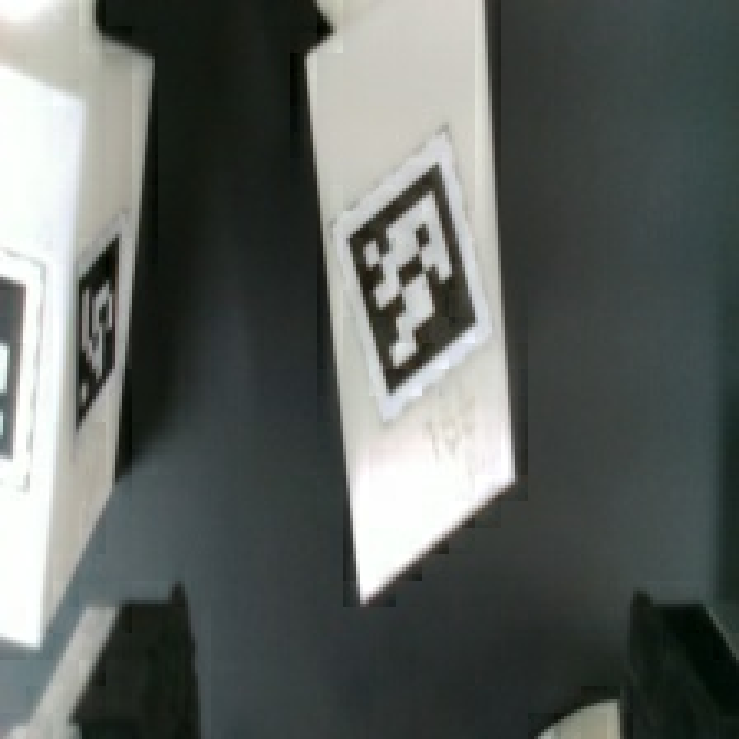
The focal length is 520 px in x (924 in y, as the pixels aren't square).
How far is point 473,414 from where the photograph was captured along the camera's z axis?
10.6 cm

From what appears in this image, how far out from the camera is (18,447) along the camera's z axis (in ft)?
0.330

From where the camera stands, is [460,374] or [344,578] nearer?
[460,374]

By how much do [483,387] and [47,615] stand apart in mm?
93

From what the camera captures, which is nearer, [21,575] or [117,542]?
[21,575]

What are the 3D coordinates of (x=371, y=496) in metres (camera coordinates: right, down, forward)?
(-0.001, 0.015, 0.107)

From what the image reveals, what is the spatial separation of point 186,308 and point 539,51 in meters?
0.098

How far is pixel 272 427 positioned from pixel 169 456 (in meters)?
0.027

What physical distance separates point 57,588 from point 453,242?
3.59 inches

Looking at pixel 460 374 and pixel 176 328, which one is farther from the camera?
pixel 176 328

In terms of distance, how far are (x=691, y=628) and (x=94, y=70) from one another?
0.118 meters

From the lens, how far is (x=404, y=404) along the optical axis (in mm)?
105

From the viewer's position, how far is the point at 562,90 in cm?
13.7

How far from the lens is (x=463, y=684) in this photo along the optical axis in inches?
5.95

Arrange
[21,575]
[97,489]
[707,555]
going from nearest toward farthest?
[21,575]
[97,489]
[707,555]

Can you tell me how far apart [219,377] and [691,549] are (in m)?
0.137

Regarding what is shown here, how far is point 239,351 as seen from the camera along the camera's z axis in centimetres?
13.7

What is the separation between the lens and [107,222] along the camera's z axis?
11.4 cm

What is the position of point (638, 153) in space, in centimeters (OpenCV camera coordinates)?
(7.1, -3.2, 14.0)

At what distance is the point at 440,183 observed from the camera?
0.101 m

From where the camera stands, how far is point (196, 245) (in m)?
0.133

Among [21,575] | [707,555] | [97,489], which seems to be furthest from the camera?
[707,555]

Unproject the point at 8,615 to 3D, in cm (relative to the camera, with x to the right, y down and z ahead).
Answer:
(-7.3, 2.8, 10.4)
